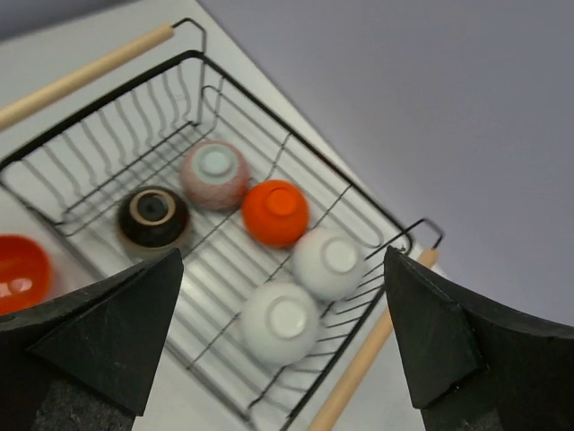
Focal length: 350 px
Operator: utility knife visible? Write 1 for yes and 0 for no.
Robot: 0
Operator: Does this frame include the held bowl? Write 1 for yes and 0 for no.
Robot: 0
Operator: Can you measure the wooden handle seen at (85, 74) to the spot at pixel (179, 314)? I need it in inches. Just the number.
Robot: 13.2
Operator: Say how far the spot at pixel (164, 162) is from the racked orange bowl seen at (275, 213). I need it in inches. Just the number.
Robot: 8.6
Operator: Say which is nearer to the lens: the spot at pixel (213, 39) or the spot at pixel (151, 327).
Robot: spot at pixel (151, 327)
